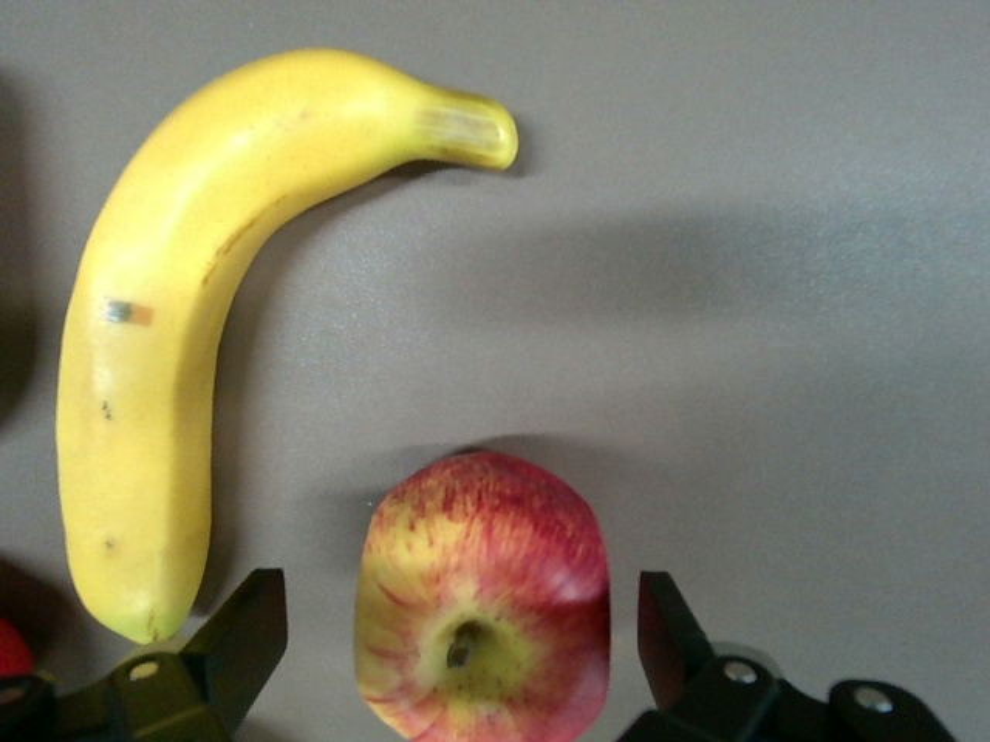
Query: To extend this photo's scene beyond the banana, continuing away from the gripper, should I add canvas on the right or left edge?
Result: left
Query: If I tell a helper to swap the apple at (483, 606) with the banana, in which direction would they carry the apple across the image, right or left?
Result: left
Query: With pixel rows counted downward from the top edge, which has the smaller row number, the banana or the apple?
Result: the banana
Query: If the photo were flipped upside down, which of the apple or the banana would end up nearer the top edge?
Result: the apple
